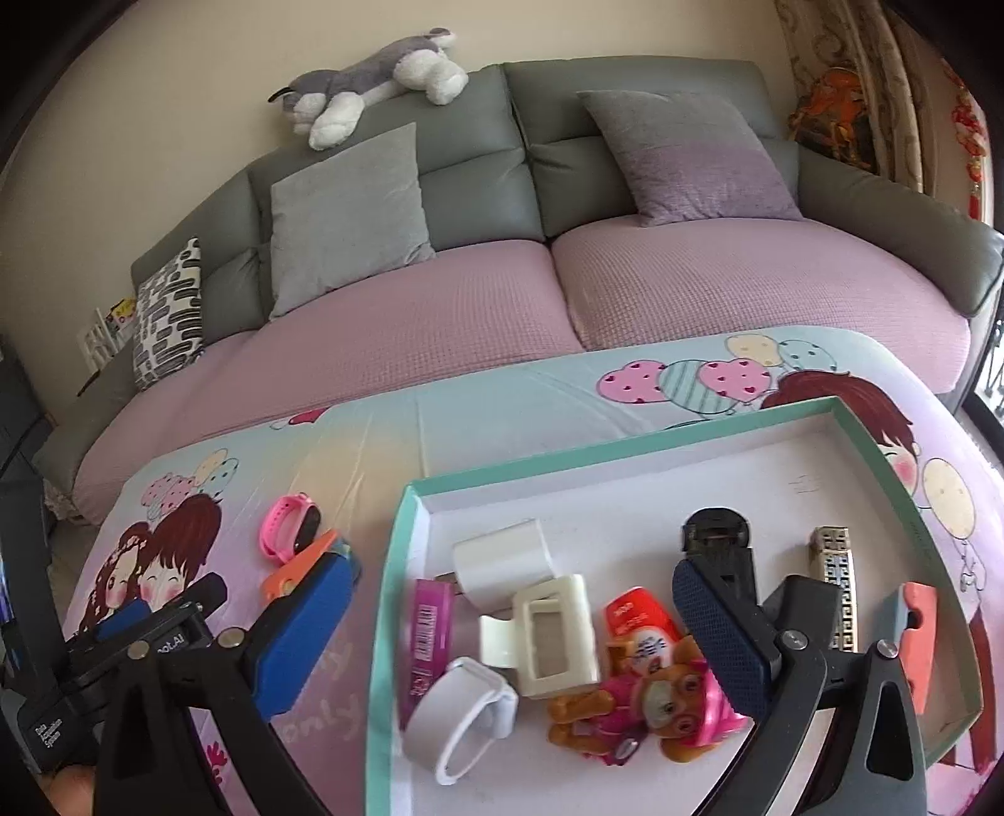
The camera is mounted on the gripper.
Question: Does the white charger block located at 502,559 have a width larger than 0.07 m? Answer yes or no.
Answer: no

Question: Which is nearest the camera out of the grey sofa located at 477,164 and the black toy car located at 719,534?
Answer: Going with the black toy car.

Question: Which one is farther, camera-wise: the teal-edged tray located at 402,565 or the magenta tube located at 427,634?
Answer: Probably the teal-edged tray.

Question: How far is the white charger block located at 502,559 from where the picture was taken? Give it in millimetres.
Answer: 161 mm, roughly.

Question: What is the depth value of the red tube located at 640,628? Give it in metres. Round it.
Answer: It's roughly 0.14 m from the lens.

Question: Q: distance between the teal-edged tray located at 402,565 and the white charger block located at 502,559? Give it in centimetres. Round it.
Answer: Straight line: 7 cm.

